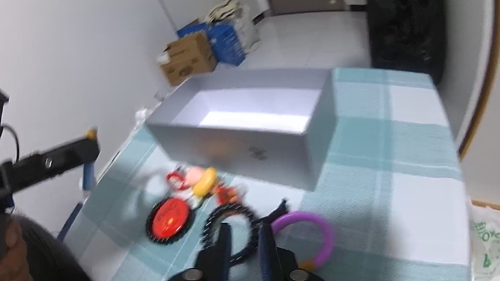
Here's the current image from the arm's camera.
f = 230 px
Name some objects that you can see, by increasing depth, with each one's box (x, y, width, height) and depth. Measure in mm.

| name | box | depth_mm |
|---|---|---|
| black braided ring | [201, 203, 58, 63] | 188 |
| red round object | [151, 198, 39, 41] | 195 |
| yellow toy | [192, 167, 25, 31] | 203 |
| gray box | [146, 69, 190, 121] | 247 |
| cardboard box | [160, 32, 57, 54] | 1041 |
| blue box | [177, 22, 32, 16] | 1164 |
| blue box | [208, 24, 37, 42] | 1236 |

